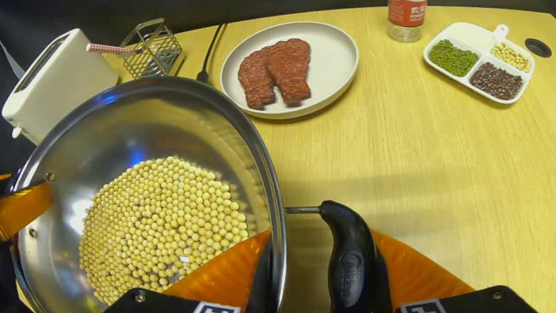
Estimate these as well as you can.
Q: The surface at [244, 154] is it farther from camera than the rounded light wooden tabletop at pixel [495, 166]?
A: nope
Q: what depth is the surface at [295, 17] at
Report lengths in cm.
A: It's 49.6 centimeters away.
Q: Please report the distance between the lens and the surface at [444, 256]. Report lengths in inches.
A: I'd estimate 8.8 inches.
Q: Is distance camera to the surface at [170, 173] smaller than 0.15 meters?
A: nope
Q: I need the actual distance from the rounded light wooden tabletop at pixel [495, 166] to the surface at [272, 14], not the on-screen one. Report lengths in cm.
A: About 51.7 centimeters.
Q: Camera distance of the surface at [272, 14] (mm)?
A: Maybe 514 millimeters.
